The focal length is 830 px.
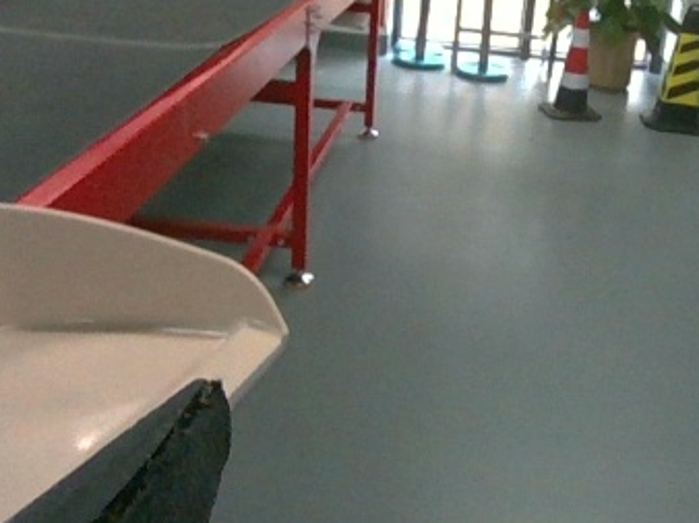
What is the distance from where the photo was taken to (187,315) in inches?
14.27

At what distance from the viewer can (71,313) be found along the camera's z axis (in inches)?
14.60

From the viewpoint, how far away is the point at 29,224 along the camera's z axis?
14.62 inches

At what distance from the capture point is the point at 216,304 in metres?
0.359

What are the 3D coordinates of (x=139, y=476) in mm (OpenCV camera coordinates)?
(-19, 20, 84)

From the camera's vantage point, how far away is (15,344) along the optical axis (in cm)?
36.2

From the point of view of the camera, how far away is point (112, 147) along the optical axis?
104.3cm

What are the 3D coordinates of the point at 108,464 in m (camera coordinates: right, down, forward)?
(-0.023, 0.020, 0.088)

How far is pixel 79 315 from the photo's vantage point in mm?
370

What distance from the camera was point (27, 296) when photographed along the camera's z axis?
1.219ft

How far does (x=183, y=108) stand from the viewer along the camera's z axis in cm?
124.2

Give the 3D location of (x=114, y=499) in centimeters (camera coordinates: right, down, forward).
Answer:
(-2.1, 2.2, 8.2)
